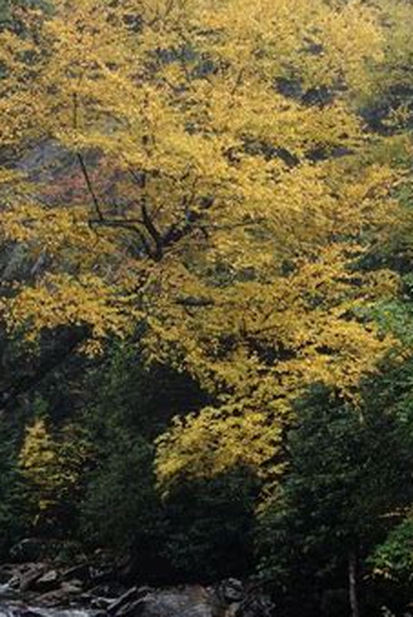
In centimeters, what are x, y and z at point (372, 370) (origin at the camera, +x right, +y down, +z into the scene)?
(222, 83, 1278)

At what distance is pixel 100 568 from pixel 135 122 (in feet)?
36.3

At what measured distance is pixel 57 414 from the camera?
27364mm

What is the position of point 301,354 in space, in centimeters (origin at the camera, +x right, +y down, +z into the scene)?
(133, 65, 1342)

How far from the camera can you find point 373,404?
13157mm

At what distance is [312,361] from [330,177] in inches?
216

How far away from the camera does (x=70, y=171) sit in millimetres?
18569

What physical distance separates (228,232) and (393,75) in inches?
310

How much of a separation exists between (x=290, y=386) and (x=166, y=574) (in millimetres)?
6317

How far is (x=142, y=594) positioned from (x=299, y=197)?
8.35 meters

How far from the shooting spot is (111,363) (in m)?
21.4

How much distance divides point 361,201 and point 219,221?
3.75 metres

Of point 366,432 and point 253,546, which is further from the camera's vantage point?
point 253,546

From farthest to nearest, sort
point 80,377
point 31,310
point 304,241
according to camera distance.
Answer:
1. point 80,377
2. point 304,241
3. point 31,310

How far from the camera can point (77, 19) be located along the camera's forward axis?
15.2 meters

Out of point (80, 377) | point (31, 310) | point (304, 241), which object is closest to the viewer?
point (31, 310)

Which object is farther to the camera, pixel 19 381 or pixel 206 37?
pixel 206 37

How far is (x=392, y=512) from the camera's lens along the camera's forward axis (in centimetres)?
1179

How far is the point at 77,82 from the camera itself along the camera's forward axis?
45.7ft

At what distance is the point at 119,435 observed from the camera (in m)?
21.1

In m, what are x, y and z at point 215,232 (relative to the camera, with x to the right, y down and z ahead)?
(0.13, -1.10, 14.22)

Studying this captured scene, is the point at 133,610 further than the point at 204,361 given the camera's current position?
Yes

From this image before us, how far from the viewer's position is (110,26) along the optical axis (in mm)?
15259
